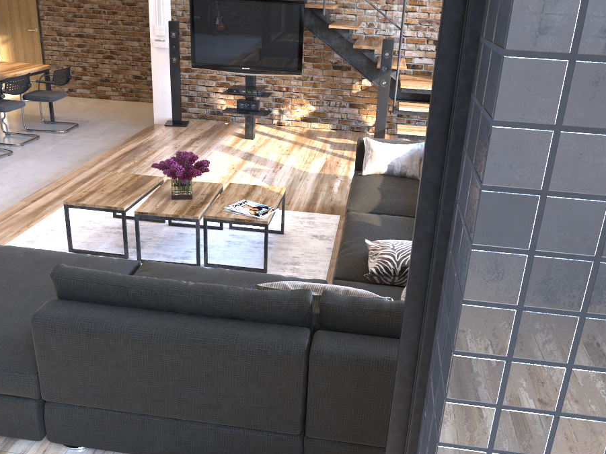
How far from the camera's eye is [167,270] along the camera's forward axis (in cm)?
287

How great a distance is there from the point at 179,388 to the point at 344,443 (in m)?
0.60

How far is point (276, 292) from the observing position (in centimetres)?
208

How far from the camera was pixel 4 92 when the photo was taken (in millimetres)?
6519

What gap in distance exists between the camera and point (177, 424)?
2.14 metres

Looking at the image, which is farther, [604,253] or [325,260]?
[325,260]

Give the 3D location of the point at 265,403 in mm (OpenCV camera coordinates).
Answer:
(-129, 605, 2050)

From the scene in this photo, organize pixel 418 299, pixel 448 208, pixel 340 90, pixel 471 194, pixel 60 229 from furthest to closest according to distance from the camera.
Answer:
pixel 340 90
pixel 60 229
pixel 418 299
pixel 448 208
pixel 471 194

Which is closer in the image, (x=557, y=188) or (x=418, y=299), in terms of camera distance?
(x=557, y=188)

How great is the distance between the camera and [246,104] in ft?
21.5

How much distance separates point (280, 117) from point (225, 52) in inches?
53.2

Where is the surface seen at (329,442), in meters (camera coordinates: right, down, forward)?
(0.09, 0.75, 2.08)

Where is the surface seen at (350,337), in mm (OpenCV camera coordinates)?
(161, 375, 2016)

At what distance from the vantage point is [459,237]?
1.80 ft

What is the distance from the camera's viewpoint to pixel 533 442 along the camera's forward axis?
537 mm

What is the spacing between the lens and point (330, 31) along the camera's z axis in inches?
258

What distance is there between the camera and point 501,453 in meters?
0.55

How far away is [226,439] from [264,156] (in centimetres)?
431

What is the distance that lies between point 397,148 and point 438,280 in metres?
3.89

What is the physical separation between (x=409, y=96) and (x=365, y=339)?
16.8ft

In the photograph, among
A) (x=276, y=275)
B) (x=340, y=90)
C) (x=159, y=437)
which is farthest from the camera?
(x=340, y=90)

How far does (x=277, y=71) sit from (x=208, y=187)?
264 cm

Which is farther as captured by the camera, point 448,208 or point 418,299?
point 418,299
